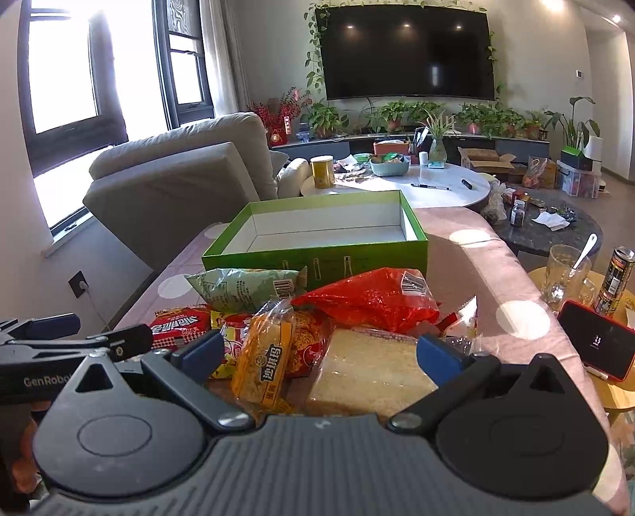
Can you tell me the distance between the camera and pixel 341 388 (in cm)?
19.1

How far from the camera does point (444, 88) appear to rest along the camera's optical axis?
213.5 centimetres

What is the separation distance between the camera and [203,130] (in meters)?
0.67

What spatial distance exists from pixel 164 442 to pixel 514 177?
2738mm

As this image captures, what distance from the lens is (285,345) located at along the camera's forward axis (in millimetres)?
222

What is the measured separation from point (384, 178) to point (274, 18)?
2.16 m

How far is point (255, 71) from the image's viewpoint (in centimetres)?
223.9

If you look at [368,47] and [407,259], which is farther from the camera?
[368,47]

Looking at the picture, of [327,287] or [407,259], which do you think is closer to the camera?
[327,287]

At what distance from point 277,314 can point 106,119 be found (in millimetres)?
1543

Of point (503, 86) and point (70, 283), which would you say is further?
point (503, 86)

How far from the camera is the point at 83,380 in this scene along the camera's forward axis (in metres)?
0.06

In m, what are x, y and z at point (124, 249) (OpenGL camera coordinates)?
(-0.952, 0.071, -1.205)

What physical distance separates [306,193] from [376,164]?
0.31 metres

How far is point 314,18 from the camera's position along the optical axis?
1.91m

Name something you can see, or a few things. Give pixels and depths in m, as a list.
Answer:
- box (318, 260): 0.335 m

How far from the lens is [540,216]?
0.86 metres

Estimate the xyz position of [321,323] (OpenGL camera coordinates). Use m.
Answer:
(0.001, -0.053, -0.263)
